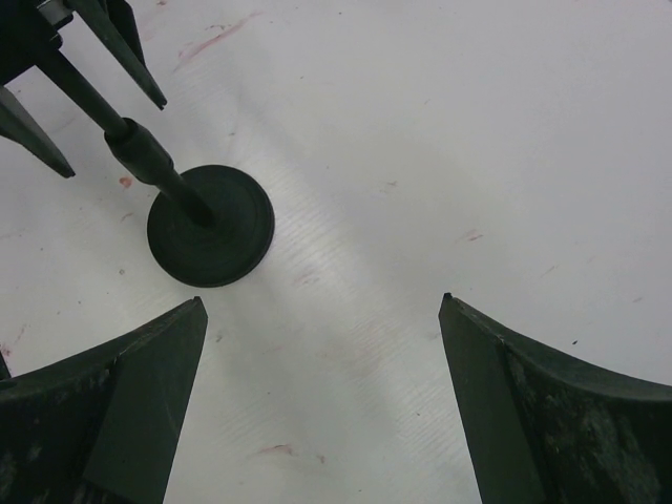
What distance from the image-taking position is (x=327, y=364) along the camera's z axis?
32.7cm

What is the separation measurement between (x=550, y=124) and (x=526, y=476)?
14.63 inches

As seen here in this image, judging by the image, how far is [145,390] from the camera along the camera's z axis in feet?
0.337

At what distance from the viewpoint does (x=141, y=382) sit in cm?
10.1

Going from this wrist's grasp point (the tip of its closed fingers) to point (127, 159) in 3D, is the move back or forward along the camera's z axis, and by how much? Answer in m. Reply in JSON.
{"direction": "forward", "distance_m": 0.079}

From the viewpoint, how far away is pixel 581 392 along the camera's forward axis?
0.214 feet

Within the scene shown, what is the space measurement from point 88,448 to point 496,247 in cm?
32.6

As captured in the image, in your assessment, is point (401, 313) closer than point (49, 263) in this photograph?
Yes

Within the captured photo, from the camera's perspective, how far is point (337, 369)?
0.326 meters

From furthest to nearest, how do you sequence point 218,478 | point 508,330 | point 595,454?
1. point 218,478
2. point 508,330
3. point 595,454

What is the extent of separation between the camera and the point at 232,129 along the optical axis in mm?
390

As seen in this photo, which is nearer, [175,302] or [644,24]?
[175,302]

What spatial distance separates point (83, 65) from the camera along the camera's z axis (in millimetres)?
419

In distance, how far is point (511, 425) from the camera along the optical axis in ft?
0.294

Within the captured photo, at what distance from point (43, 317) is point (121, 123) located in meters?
0.230

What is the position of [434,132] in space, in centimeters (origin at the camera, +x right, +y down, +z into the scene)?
(8.8, -11.2, 37.9)

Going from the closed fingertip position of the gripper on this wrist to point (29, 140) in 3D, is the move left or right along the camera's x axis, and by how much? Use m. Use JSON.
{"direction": "left", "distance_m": 0.121}

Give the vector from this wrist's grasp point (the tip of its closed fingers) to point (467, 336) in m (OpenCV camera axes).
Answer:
(0.043, 0.004, -0.030)

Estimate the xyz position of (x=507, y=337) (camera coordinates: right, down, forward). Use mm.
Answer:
(42, 21, 102)

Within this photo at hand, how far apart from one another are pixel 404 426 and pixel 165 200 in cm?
27.5

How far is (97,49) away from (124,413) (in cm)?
46.1

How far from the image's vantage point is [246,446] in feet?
1.029

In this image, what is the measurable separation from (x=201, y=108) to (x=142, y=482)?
1.204 ft

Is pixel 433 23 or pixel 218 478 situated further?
pixel 433 23

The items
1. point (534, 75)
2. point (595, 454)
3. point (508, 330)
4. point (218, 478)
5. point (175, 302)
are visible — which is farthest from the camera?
point (534, 75)

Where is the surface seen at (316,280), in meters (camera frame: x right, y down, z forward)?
(-0.019, 0.022, 0.346)

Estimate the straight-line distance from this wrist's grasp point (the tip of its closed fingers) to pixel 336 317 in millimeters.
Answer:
191
